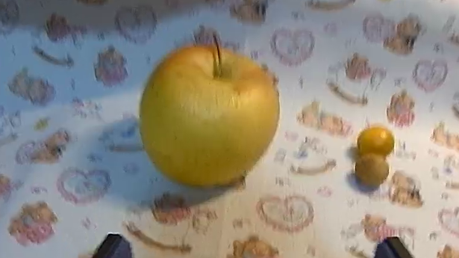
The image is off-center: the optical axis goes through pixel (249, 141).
<question>Along the camera axes (x right, y up, z backward), how far is the big yellow apple from the camera in each direction? Give signed values in millimetres.</question>
<answer>(-21, 19, -196)</answer>
